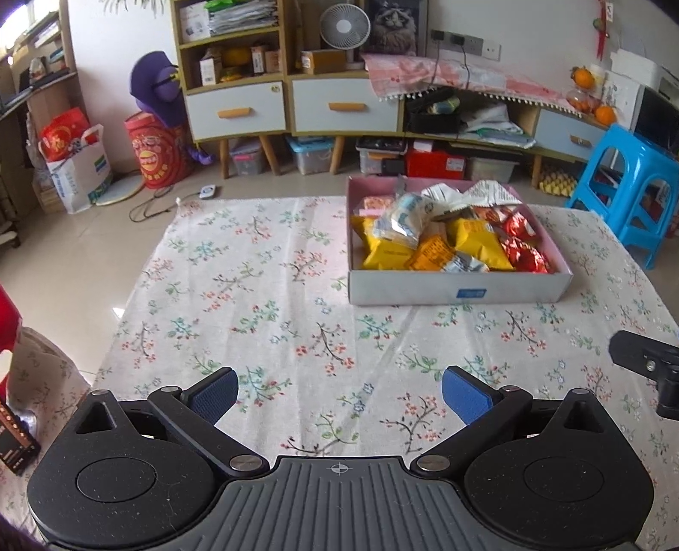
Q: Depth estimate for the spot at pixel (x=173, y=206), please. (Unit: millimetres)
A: 1114 mm
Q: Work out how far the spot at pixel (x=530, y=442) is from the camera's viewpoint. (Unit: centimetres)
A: 5.8 cm
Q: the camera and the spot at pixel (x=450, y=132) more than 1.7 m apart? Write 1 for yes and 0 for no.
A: 0
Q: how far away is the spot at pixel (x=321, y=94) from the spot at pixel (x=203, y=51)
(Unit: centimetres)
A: 50.7 cm
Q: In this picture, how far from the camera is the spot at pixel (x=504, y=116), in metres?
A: 1.015 m
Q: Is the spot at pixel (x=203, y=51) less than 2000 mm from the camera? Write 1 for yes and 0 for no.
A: 1
